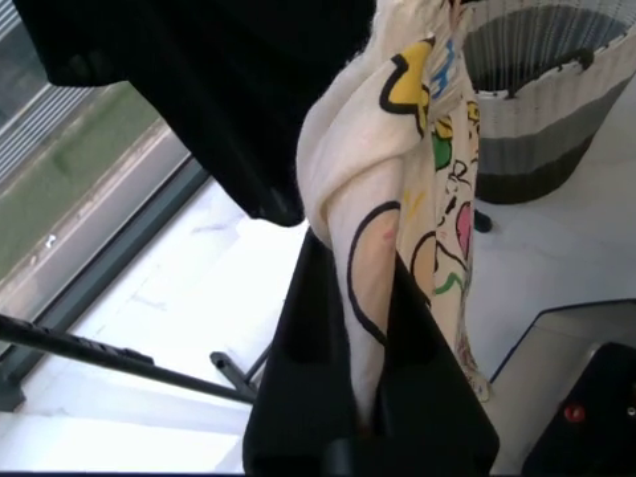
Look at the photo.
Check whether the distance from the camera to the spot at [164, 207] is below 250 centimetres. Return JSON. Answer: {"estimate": true}
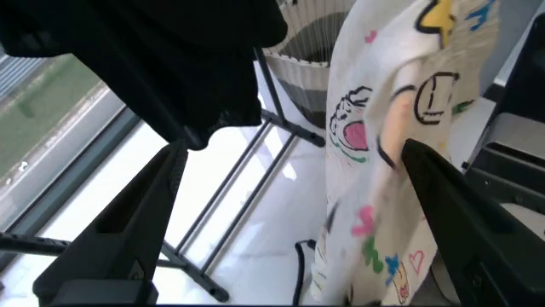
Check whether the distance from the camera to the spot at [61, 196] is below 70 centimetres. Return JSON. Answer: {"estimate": false}
